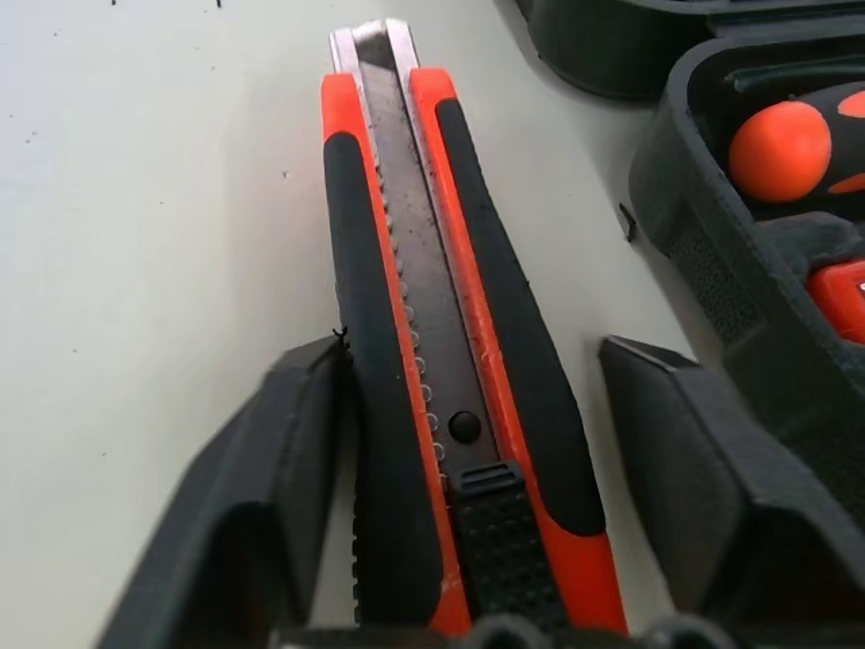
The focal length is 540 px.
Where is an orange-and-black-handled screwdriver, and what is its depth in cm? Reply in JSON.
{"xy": [798, 149], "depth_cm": 10.7}
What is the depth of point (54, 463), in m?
0.092
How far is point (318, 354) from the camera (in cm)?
8.7
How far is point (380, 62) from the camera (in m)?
0.129
